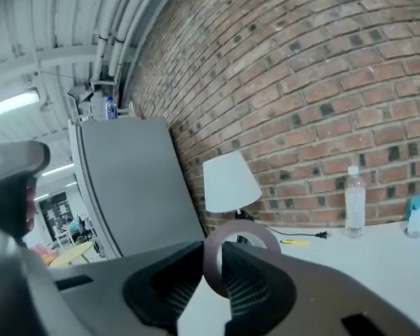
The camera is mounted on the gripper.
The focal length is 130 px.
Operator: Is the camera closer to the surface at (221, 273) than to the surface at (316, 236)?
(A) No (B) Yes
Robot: B
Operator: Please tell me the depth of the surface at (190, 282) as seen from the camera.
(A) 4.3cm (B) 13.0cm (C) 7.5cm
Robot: C
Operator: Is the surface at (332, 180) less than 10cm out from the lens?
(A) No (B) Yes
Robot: A
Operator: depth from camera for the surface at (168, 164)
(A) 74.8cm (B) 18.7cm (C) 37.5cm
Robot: A
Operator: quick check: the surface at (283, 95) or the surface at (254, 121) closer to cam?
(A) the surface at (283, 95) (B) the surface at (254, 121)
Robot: A
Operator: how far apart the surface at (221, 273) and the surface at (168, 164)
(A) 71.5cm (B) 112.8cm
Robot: A
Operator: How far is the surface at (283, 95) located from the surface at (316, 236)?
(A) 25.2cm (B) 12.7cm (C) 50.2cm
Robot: C
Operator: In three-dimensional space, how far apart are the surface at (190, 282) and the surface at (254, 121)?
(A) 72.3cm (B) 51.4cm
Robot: B
